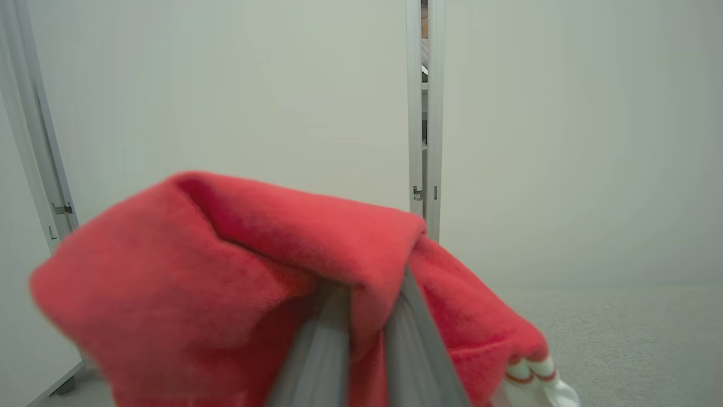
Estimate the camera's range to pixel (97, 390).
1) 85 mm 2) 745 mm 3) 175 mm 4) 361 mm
2) 745 mm
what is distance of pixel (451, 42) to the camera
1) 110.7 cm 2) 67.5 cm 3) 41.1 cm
2) 67.5 cm
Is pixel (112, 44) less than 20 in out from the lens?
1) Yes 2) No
2) No
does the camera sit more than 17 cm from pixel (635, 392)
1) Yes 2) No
1) Yes
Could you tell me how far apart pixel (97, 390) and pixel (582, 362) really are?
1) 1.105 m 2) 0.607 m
1) 1.105 m
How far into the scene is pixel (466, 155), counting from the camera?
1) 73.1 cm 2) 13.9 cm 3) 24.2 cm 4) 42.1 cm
1) 73.1 cm
